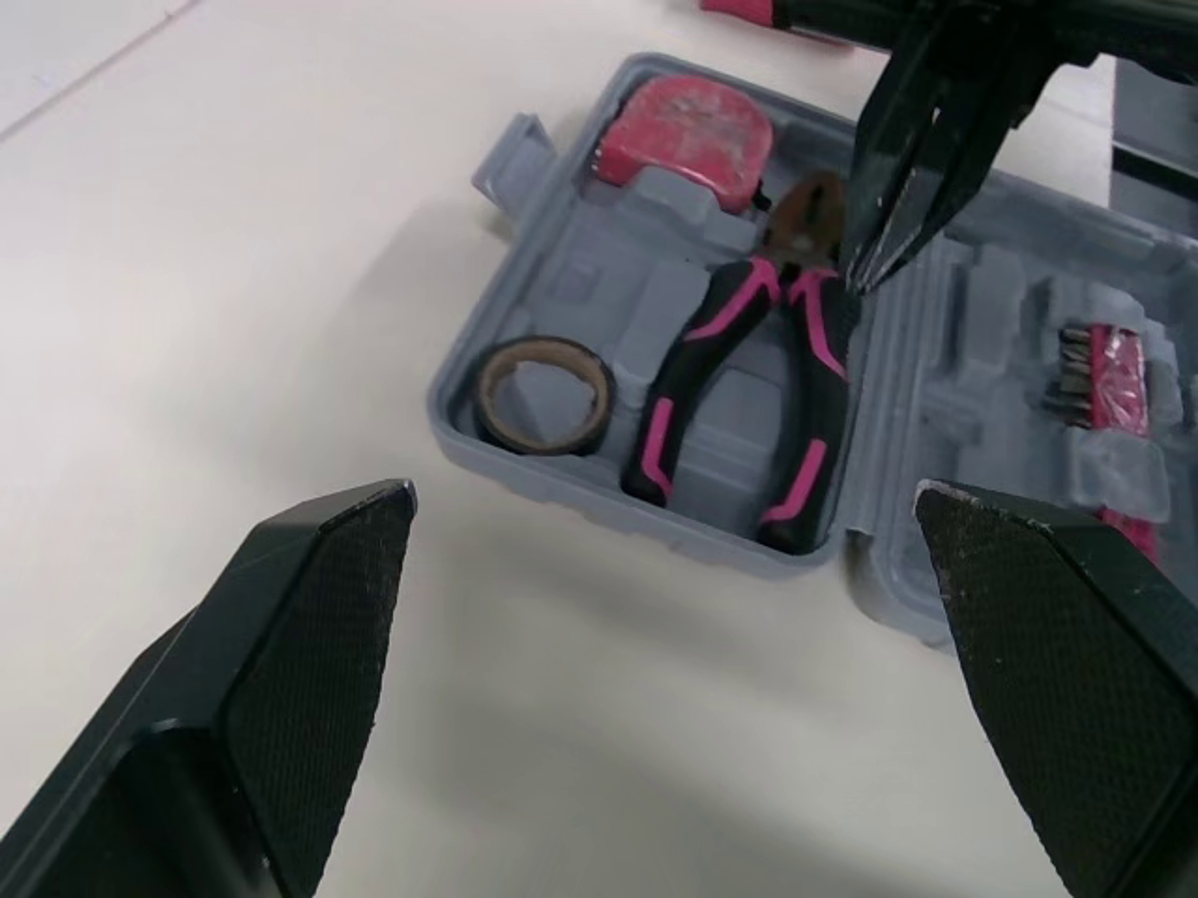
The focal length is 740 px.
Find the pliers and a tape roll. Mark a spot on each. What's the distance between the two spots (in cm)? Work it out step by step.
Pliers: pixel (792, 279), depth: about 25.2 cm
Tape roll: pixel (564, 354), depth: about 22.7 cm
Difference in the image plane: about 8.2 cm
Depth difference = 25.2 - 22.7 = 2.5 cm
Straight-line distance = sqrt(difference in the image plane^2 + depth difference^2) = sqrt(8.2^2 + 2.5^2) = 8.6 cm
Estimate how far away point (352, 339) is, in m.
0.234
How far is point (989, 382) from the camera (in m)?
0.248
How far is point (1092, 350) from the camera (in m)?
0.254
